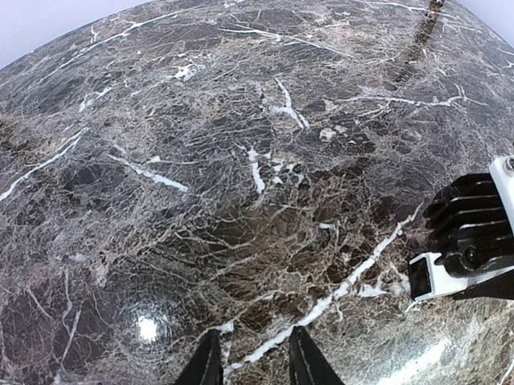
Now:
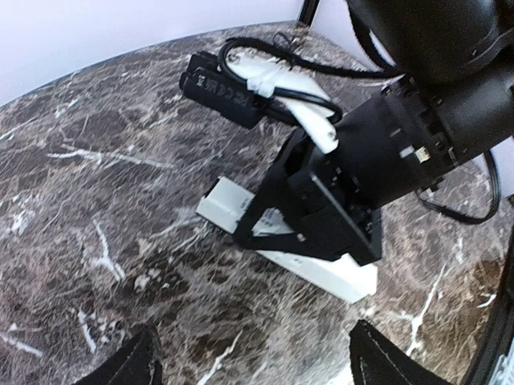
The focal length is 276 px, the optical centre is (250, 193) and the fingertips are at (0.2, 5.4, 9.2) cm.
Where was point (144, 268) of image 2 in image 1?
[330, 123]
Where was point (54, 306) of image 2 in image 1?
[218, 142]
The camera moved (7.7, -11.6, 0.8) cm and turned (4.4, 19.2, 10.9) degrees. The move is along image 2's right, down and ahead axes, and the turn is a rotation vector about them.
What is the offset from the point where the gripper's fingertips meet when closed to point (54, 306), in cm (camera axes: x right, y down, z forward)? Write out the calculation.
Same point in image 1: (218, 142)
Lens distortion: too large to triangulate
Depth by eye ≈ 19.3 cm
Right of the camera ≈ -17.9 cm
Down from the camera ≈ 10.4 cm
From the fingertips = (right, down, depth) − fingertips = (-17.9, 10.4, 19.3) − (0.2, 5.4, 9.2) = (-18.1, 5.0, 10.1) cm
If I closed now, would that point be between the fingertips? no
